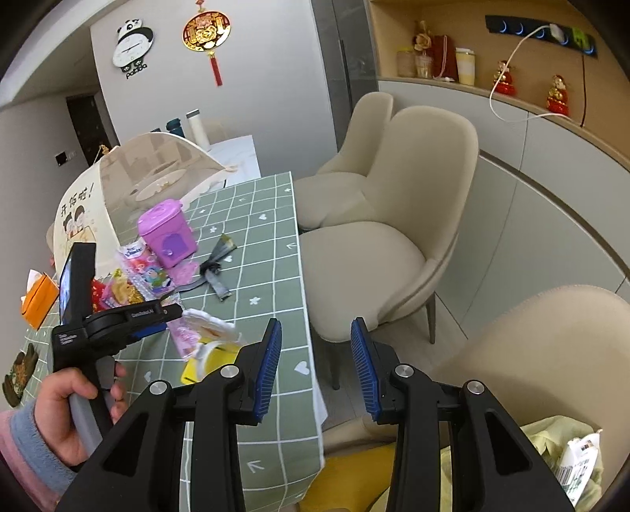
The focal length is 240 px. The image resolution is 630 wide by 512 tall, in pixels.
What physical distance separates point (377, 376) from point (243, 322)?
219mm

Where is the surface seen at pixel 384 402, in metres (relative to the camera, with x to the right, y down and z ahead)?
(0.022, 0.044, 0.067)

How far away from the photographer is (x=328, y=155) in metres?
2.021

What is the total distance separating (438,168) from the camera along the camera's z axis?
56.8 cm

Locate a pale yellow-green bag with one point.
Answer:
[551, 445]

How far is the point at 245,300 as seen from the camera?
0.958 feet

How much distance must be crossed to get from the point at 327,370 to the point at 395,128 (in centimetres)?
95.4

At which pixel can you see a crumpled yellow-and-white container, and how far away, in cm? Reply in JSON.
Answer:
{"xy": [208, 347], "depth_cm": 18.1}

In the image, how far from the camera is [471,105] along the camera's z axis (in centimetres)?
50.7

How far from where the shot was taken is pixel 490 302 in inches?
28.77

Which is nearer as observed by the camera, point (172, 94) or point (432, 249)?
point (432, 249)

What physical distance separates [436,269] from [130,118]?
2272 mm

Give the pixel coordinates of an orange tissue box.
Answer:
(37, 299)

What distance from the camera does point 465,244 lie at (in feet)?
2.625

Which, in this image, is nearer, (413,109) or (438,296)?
(413,109)

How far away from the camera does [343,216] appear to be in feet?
3.105

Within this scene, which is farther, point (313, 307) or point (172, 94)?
point (172, 94)

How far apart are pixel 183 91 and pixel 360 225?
1.713 metres

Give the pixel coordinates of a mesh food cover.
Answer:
(117, 189)

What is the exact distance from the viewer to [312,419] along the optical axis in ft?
0.592

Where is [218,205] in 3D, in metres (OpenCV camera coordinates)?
(-0.215, -0.133, 0.500)
